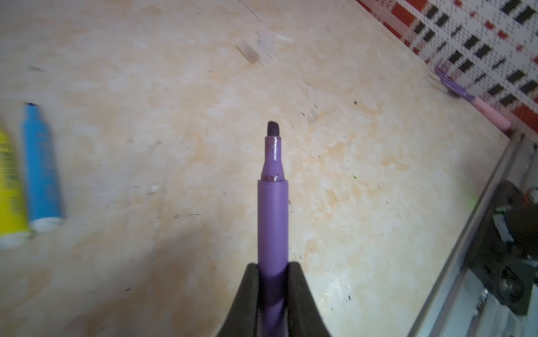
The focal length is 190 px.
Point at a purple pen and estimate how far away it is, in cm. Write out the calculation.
Position in the image: (268, 187)
Edge pixels: (257, 229), (288, 229)
Span in pixels = 288 − 257 = 31 px
True span ≈ 1.3 cm
Depth = focal length × true span ÷ span in pixels = 190 × 1.3 ÷ 31 = 8.0 cm
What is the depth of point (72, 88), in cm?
20.4
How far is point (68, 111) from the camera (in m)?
0.19
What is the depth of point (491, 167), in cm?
33.6
